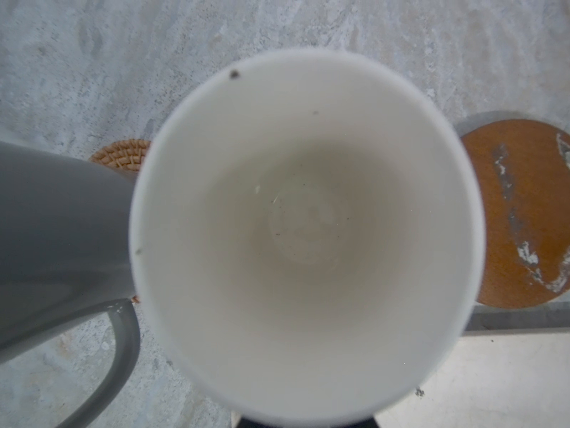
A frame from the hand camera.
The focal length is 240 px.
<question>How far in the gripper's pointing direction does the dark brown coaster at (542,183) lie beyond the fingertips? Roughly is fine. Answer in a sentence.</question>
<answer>Ignoring sideways offset, the dark brown coaster at (542,183) is ahead of the fingertips along the approach axis by 76 mm.</answer>
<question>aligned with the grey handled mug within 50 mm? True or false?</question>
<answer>False</answer>
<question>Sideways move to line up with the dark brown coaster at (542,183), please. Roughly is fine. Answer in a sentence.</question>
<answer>The side offset from the fingertips to the dark brown coaster at (542,183) works out to 147 mm to the right.</answer>
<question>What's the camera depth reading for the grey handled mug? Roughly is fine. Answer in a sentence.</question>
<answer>In camera coordinates, the grey handled mug has a depth of 81 mm.</answer>
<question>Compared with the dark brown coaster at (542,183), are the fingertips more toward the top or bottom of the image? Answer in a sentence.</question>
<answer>The fingertips are nearer the bottom of the image than the dark brown coaster at (542,183).</answer>
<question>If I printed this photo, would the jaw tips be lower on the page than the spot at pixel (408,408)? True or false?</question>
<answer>False.</answer>
